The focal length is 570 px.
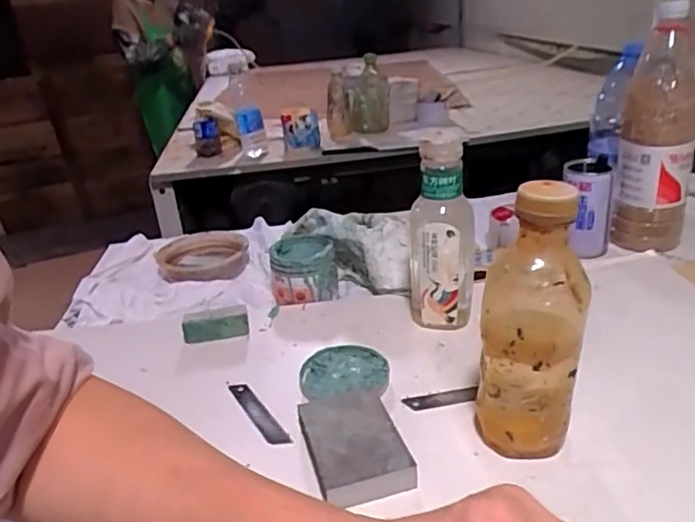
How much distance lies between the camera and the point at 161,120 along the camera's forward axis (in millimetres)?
2613

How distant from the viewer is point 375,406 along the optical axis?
47.3 centimetres

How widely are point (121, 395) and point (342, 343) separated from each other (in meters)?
0.293

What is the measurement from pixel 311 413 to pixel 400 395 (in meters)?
0.093

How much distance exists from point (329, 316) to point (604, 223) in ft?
1.268

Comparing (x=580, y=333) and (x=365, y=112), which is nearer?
(x=580, y=333)

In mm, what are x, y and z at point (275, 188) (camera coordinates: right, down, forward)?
(-182, -182, 1445)

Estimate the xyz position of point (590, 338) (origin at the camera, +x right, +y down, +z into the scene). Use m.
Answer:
(0.249, 0.080, 0.590)

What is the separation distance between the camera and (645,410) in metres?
0.471

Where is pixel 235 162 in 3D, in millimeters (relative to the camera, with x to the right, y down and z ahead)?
(-267, -234, 1367)

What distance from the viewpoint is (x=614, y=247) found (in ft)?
2.591

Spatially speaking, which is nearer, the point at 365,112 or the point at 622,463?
the point at 622,463

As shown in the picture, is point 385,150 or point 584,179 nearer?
point 584,179

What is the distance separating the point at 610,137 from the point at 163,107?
223.1 cm

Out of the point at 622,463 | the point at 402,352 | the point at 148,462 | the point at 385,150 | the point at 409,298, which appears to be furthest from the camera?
the point at 385,150

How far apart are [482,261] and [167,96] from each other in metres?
2.251

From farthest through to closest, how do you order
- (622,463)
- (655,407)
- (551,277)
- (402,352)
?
(402,352), (655,407), (622,463), (551,277)

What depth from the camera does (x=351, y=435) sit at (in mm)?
451

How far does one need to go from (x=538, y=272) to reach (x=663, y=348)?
0.235 m

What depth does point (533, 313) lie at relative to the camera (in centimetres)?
39.4

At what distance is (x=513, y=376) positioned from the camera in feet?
1.327

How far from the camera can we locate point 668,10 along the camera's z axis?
0.659m

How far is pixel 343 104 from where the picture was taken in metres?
1.513
